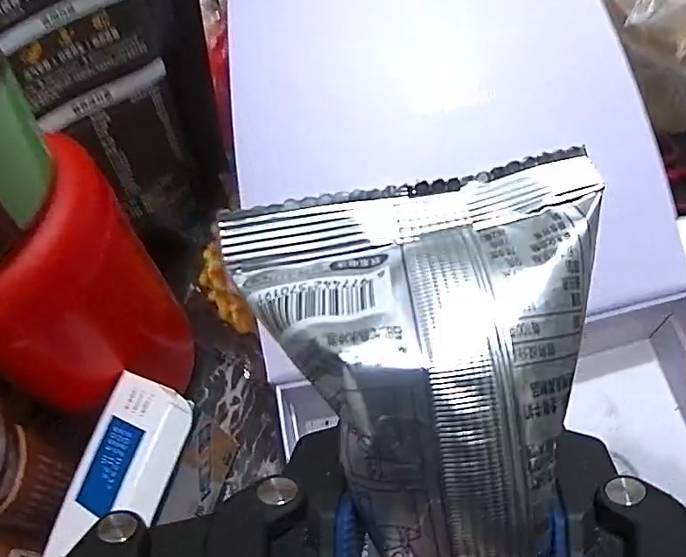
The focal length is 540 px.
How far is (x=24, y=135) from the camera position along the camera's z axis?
15.9 cm

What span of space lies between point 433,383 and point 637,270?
0.222 meters

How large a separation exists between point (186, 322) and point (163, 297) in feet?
0.120

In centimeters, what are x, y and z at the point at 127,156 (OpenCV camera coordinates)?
(-11.8, -6.3, 26.9)

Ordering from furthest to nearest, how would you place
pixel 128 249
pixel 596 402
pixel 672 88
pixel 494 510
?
pixel 672 88 → pixel 596 402 → pixel 128 249 → pixel 494 510

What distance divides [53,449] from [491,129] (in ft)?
0.876

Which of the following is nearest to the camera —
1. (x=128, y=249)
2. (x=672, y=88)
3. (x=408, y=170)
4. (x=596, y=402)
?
(x=128, y=249)

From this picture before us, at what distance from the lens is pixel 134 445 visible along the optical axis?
0.208 meters

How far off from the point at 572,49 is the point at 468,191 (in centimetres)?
23.3

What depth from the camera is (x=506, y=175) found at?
88 millimetres

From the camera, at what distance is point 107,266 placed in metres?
0.208

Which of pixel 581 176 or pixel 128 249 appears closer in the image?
pixel 581 176

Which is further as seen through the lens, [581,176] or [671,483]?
[671,483]

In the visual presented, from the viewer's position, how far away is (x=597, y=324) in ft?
0.818

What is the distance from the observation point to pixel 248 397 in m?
0.297

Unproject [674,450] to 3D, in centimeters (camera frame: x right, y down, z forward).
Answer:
(18.2, 10.2, 25.1)

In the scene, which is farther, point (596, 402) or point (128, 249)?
point (596, 402)

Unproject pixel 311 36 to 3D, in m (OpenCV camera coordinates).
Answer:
(-0.020, -0.126, 0.262)

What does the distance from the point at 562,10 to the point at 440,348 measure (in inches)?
10.95

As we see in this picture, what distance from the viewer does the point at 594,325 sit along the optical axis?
0.821 feet

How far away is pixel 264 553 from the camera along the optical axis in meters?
0.071

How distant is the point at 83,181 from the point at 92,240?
2.3 cm

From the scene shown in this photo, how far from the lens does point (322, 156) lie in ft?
0.829
